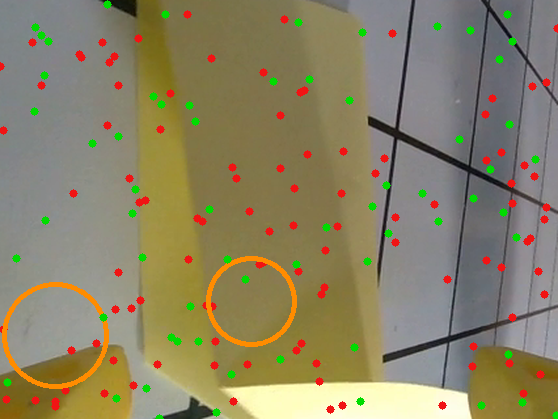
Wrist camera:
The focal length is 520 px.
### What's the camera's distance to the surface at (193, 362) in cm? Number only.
12.9

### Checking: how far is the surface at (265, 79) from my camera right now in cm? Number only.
15.0

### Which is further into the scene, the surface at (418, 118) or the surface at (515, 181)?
surface at (515, 181)

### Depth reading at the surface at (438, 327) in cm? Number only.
28.6

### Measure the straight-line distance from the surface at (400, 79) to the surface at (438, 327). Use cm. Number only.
14.2

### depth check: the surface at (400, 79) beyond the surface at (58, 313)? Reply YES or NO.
YES

